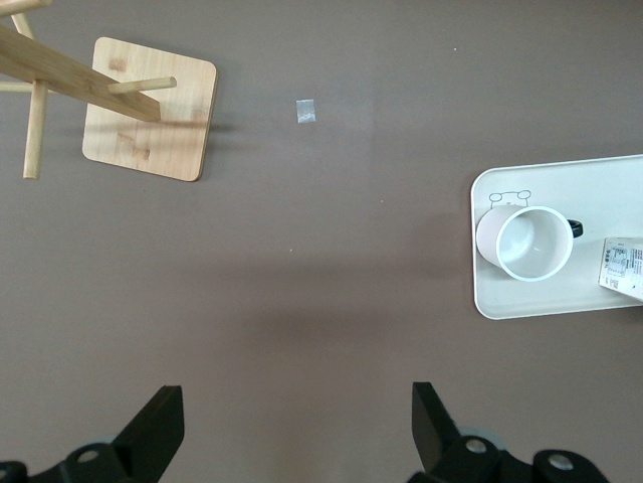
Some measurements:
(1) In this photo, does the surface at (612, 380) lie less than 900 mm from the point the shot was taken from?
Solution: yes
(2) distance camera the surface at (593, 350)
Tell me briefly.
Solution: It's 591 mm away.
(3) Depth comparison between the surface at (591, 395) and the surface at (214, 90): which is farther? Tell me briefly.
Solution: The surface at (591, 395) lies farther out.
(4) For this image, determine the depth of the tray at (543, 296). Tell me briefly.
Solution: I'd estimate 576 mm.
